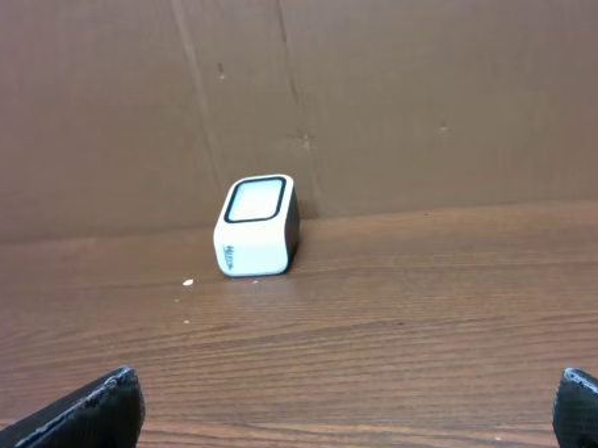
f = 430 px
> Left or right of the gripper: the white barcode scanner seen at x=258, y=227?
I'm going with left.
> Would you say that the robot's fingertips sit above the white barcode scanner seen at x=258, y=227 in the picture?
No.
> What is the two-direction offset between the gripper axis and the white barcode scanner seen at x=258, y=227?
The gripper should go 10.5 centimetres left and 13.0 centimetres down.
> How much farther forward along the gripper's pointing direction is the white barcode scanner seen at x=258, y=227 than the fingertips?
The white barcode scanner seen at x=258, y=227: 38.7 centimetres.
